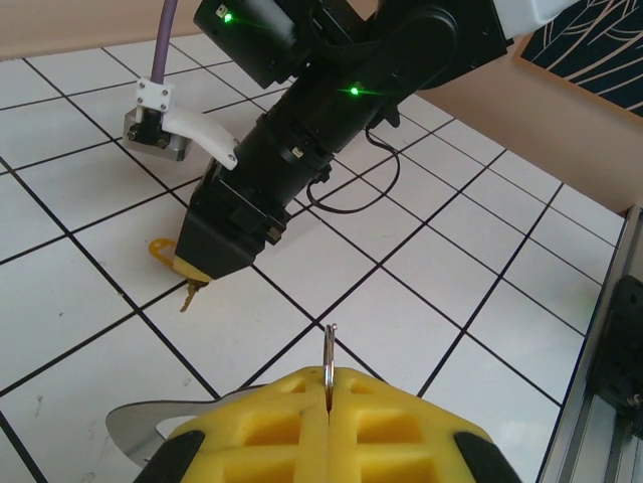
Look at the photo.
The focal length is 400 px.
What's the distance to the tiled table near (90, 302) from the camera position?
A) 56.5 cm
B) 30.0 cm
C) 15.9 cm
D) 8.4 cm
B) 30.0 cm
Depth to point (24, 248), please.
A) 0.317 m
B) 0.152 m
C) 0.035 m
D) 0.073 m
A) 0.317 m
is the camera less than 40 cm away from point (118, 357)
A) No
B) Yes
B) Yes
